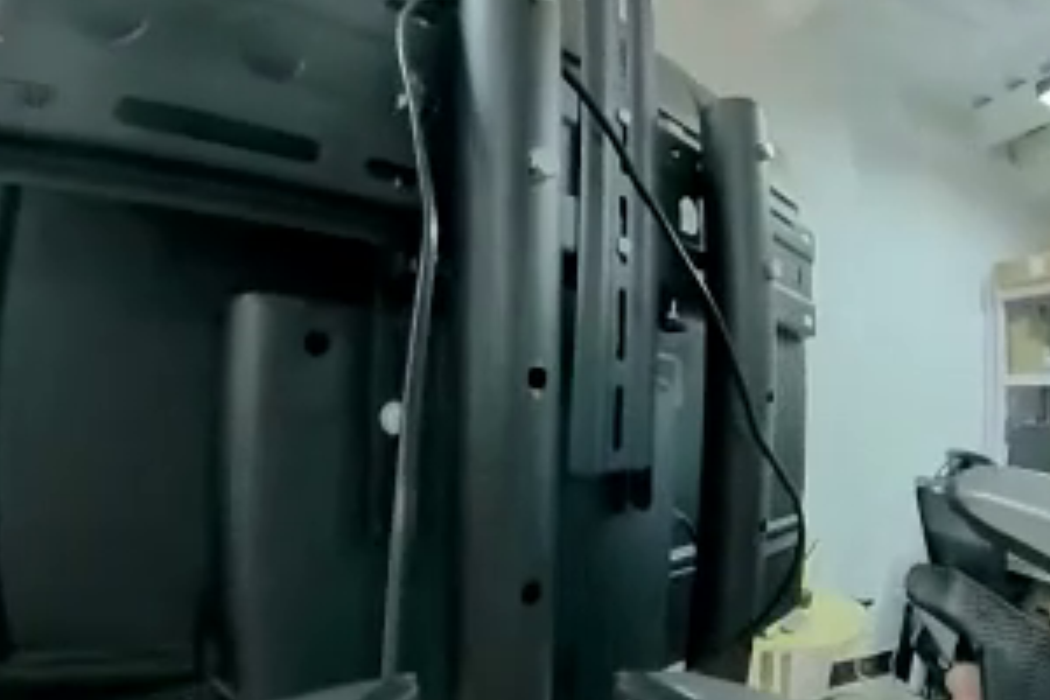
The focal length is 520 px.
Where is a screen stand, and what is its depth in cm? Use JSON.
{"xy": [502, 400], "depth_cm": 21.6}
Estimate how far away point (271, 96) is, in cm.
19.1
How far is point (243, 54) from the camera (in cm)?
18.2
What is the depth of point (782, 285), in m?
0.487
